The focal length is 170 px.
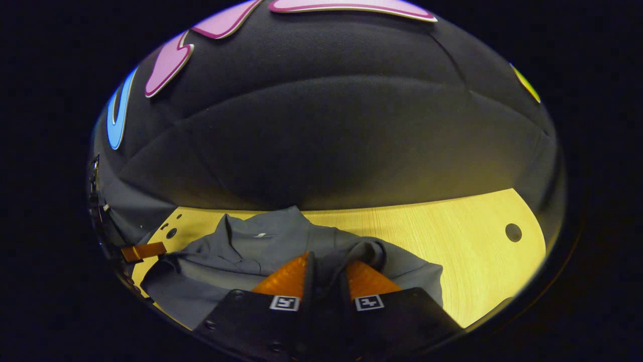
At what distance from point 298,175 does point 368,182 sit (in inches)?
3.91

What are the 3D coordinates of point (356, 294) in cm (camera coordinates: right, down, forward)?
(2.0, 7.3, 7.4)

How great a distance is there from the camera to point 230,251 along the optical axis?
23.4cm

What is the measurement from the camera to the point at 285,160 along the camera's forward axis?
0.193 m

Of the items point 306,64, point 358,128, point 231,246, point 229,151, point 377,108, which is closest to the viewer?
point 306,64

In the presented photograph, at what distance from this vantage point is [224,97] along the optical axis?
115 mm

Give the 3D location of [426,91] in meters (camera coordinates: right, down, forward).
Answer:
(0.100, -0.102, 0.106)

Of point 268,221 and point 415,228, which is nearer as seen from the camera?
point 415,228

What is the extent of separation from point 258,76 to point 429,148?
0.204m

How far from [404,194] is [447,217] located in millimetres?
108

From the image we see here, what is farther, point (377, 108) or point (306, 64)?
point (377, 108)

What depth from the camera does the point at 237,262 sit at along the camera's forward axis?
0.721 ft

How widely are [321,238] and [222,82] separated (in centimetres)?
26.5

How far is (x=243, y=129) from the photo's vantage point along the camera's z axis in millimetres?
152

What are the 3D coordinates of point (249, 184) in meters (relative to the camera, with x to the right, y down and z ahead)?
(-0.117, -0.002, 0.239)

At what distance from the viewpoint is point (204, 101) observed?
0.374ft

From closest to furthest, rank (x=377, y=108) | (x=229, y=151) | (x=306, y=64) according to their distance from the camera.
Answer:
1. (x=306, y=64)
2. (x=377, y=108)
3. (x=229, y=151)

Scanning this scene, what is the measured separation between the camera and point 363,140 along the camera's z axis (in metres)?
0.163

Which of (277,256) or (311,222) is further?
(311,222)

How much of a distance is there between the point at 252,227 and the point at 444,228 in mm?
353

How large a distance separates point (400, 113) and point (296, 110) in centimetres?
10.1

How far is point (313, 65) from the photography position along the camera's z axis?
9.7 cm

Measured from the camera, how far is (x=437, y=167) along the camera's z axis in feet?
0.620
